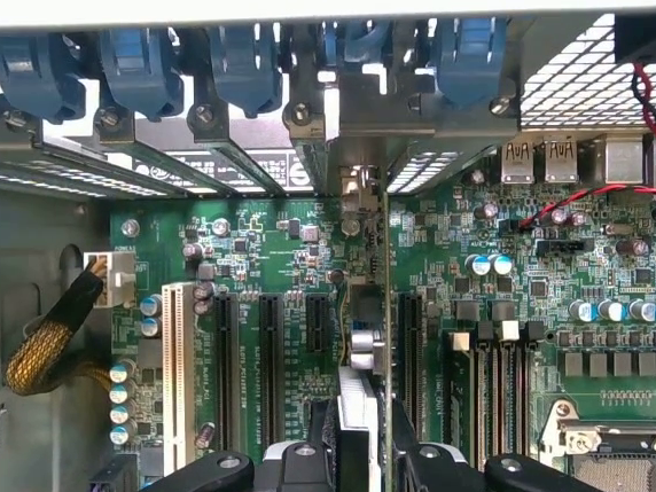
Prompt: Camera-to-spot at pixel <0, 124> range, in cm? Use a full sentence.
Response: The spot at pixel <0, 124> lies at roughly 9.4 cm from the camera.

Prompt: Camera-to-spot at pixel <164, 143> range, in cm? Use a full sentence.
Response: The spot at pixel <164, 143> lies at roughly 10.6 cm from the camera.

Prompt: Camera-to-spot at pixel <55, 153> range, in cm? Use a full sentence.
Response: The spot at pixel <55, 153> lies at roughly 10.5 cm from the camera.

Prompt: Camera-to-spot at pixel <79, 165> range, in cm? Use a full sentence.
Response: The spot at pixel <79, 165> lies at roughly 12.2 cm from the camera.

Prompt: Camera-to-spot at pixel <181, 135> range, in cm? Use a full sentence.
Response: The spot at pixel <181, 135> lies at roughly 10.5 cm from the camera.

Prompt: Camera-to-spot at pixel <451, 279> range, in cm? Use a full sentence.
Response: The spot at pixel <451, 279> lies at roughly 20.3 cm from the camera.

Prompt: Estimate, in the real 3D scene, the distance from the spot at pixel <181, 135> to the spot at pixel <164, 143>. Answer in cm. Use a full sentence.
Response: The Euclidean distance from the spot at pixel <181, 135> to the spot at pixel <164, 143> measures 0.5 cm.

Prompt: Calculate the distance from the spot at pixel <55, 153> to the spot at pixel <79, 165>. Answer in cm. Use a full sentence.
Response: Between the spot at pixel <55, 153> and the spot at pixel <79, 165>, the distance is 1.7 cm.

